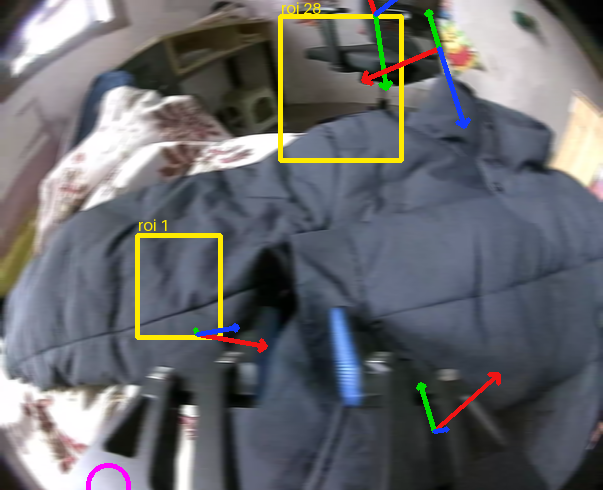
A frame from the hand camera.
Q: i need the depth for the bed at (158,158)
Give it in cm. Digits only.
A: 25.2
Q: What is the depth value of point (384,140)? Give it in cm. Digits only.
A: 20.2
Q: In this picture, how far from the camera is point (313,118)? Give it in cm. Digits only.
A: 125.2
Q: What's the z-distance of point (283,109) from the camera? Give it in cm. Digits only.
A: 141.3
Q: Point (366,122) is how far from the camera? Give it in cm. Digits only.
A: 21.6
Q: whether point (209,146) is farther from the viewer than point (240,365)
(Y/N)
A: Y
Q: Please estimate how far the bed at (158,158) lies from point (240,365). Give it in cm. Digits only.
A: 30.5
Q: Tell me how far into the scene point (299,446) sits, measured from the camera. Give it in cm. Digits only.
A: 8.7
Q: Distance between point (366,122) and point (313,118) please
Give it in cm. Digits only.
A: 124.3
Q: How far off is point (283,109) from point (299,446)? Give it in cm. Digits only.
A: 174.7
